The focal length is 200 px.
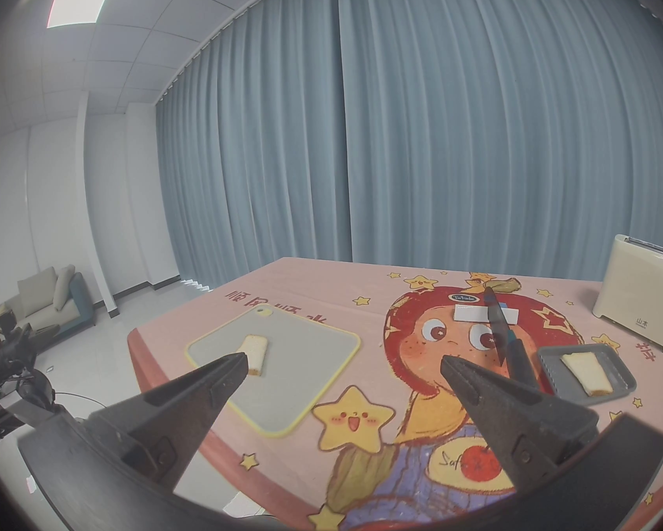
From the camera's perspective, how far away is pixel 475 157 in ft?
2.422

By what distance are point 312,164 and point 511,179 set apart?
42.16 inches

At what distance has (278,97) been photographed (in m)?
1.097

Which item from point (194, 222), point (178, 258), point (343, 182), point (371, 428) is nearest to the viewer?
point (371, 428)

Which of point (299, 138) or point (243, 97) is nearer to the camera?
point (299, 138)

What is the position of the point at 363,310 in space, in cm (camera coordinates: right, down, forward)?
(6.2, 8.9, 39.6)

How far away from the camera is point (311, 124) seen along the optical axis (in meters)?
1.066

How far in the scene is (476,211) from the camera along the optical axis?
2.680 feet

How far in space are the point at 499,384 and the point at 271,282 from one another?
57.2cm

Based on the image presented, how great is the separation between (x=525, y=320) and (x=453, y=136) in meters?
0.895

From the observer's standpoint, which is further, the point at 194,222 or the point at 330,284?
the point at 194,222

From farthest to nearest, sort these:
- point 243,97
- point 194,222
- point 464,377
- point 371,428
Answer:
point 194,222 → point 243,97 → point 371,428 → point 464,377

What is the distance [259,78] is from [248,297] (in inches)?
61.95

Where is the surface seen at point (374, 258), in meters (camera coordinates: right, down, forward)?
(0.250, -0.040, 1.184)

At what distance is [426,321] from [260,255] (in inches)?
61.52

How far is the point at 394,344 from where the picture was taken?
0.960 feet

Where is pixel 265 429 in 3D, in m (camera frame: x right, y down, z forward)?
(-0.073, 0.176, 0.181)

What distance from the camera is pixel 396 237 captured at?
1068 mm

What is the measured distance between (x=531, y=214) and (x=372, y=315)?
3.218 ft

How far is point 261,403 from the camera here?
0.213 metres

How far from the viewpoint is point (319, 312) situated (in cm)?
40.5

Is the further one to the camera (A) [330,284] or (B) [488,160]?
(B) [488,160]

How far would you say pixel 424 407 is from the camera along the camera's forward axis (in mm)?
187
